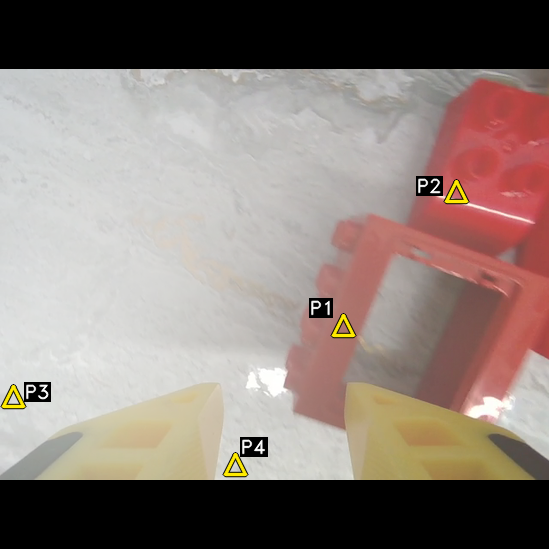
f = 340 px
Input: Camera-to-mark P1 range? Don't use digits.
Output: Ten centimetres.
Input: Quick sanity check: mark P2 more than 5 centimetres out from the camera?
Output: Yes.
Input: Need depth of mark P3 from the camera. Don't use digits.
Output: Fourteen centimetres.
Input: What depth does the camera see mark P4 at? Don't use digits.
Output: Fourteen centimetres.
